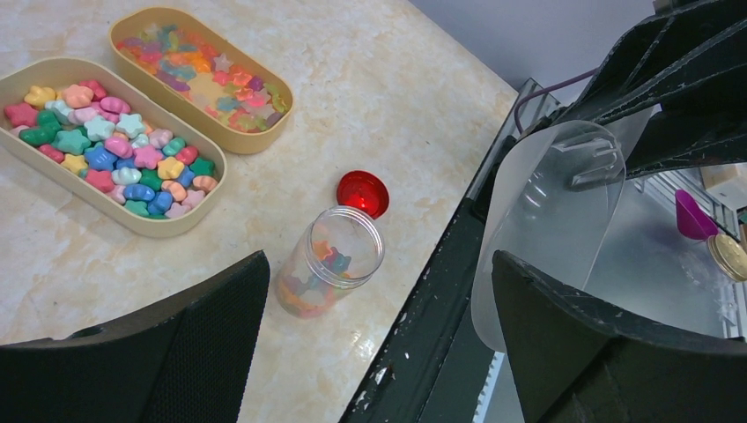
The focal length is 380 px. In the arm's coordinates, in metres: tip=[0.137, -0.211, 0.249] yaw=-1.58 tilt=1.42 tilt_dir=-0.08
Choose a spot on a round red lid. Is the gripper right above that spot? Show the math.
Round red lid: pixel (361, 189)
Spot straight below the gripper: (275, 360)
Error right in the image ≈ 0.075 m
Error up in the image ≈ 0.200 m
Image right, in the arm's axes = (cos(yaw), sin(yaw)) = (cos(-1.58), sin(-1.58)) = (-0.009, -1.000)
Image up, in the arm's axes = (-sin(yaw), cos(yaw)) = (1.000, -0.009)
Move = error right * image right + error up * image up = 0.075 * (-0.009, -1.000) + 0.200 * (1.000, -0.009) = (0.199, -0.077) m
Target = tip + move = (0.137, -0.211) + (0.199, -0.077) = (0.336, -0.288) m
Distance to move = sqrt(0.199^2 + (-0.077)^2) = 0.213 m
Lined up (within 0.02 m)? 0.213 >= 0.02, so no
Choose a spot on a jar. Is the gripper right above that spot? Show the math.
Jar: pixel (336, 259)
Spot straight below the gripper: (275, 360)
Error right in the image ≈ 0.020 m
Error up in the image ≈ 0.059 m
Image right, in the arm's axes = (cos(yaw), sin(yaw)) = (cos(-1.58), sin(-1.58)) = (-0.009, -1.000)
Image up, in the arm's axes = (-sin(yaw), cos(yaw)) = (1.000, -0.009)
Move = error right * image right + error up * image up = 0.020 * (-0.009, -1.000) + 0.059 * (1.000, -0.009) = (0.059, -0.021) m
Target = tip + move = (0.137, -0.211) + (0.059, -0.021) = (0.196, -0.232) m
Distance to move = sqrt(0.059^2 + (-0.021)^2) = 0.063 m
Lined up (within 0.02 m)? 0.063 >= 0.02, so no
